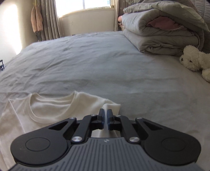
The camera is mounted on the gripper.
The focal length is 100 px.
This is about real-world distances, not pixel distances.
the spot at x=29, y=46 ↔ the spot at x=147, y=129 distance	177.1 centimetres.
farther from viewpoint the shirt near x=52, y=109 vs the spot at x=48, y=44	The spot at x=48, y=44.
the spot at x=104, y=49 distance to camera	50.6 centimetres.
the spot at x=34, y=76 z-depth	34.6 centimetres.
which farther the spot at x=147, y=129 vs the spot at x=156, y=117	The spot at x=156, y=117.
which nearer the spot at x=29, y=46 vs the spot at x=173, y=94	The spot at x=173, y=94.
